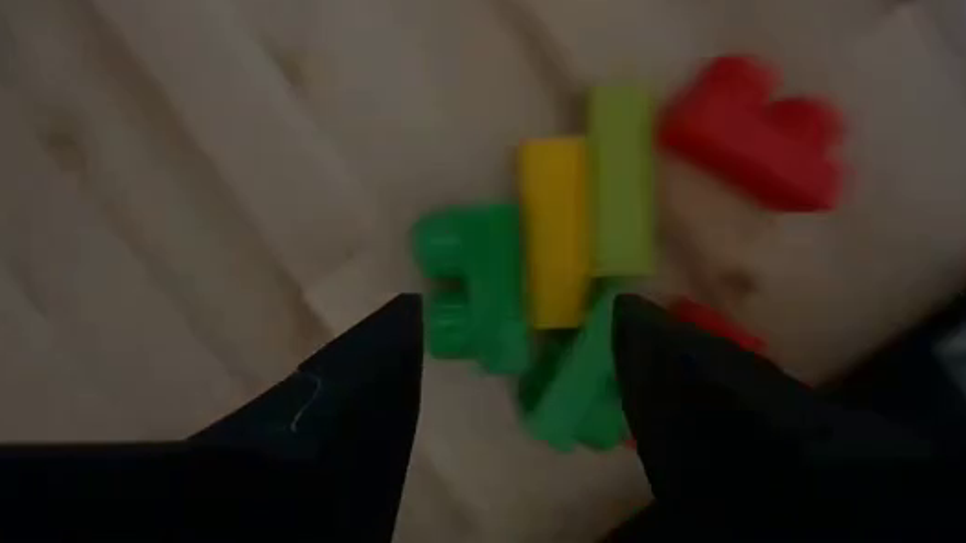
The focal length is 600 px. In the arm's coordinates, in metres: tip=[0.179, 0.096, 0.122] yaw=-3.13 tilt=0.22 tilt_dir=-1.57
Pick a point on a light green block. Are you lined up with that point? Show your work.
Light green block: at (622, 175)
Spot straight below the gripper: (493, 223)
Offset right in the picture ≈ 0.049 m
Offset up in the picture ≈ 0.016 m
Picture right, in the arm's axes = (cos(yaw), sin(yaw)) = (cos(-3.13), sin(-3.13)) = (-1.000, -0.012)
Picture up, in the arm's axes = (-sin(yaw), cos(yaw)) = (0.012, -1.000)
Move = offset right · picture right + offset up · picture up = 0.049 · (-1.000, -0.012) + 0.016 · (0.012, -1.000) = (-0.049, -0.017) m
Goal = tip + move = (0.179, 0.096) + (-0.049, -0.017) = (0.130, 0.079) m
Distance to move = √((-0.049)² + (-0.017)²) = 0.052 m
Lined up (within 0.02 m)? 0.052 ≥ 0.02, so no
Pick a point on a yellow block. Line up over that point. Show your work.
Yellow block: at (552, 229)
Spot straight below the gripper: (493, 223)
Offset right in the picture ≈ 0.023 m
Offset up in the picture ≈ -0.003 m
Picture right, in the arm's axes = (cos(yaw), sin(yaw)) = (cos(-3.13), sin(-3.13)) = (-1.000, -0.012)
Picture up, in the arm's axes = (-sin(yaw), cos(yaw)) = (0.012, -1.000)
Move = offset right · picture right + offset up · picture up = 0.023 · (-1.000, -0.012) + (-0.003) · (0.012, -1.000) = (-0.023, 0.003) m
Goal = tip + move = (0.179, 0.096) + (-0.023, 0.003) = (0.156, 0.099) m
Distance to move = √((-0.023)² + 0.003²) = 0.023 m
Lined up already (within 0.02 m)? 0.023 ≥ 0.02, so no
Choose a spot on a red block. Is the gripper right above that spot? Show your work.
Red block: at (755, 127)
Spot straight below the gripper: (493, 223)
Offset right in the picture ≈ 0.092 m
Offset up in the picture ≈ 0.034 m
Picture right, in the arm's axes = (cos(yaw), sin(yaw)) = (cos(-3.13), sin(-3.13)) = (-1.000, -0.012)
Picture up, in the arm's axes = (-sin(yaw), cos(yaw)) = (0.012, -1.000)
Move = offset right · picture right + offset up · picture up = 0.092 · (-1.000, -0.012) + 0.034 · (0.012, -1.000) = (-0.092, -0.035) m
Goal = tip + move = (0.179, 0.096) + (-0.092, -0.035) = (0.087, 0.061) m
Distance to move = √((-0.092)² + (-0.035)²) = 0.098 m
Lined up (within 0.02 m)? 0.098 ≥ 0.02, so no
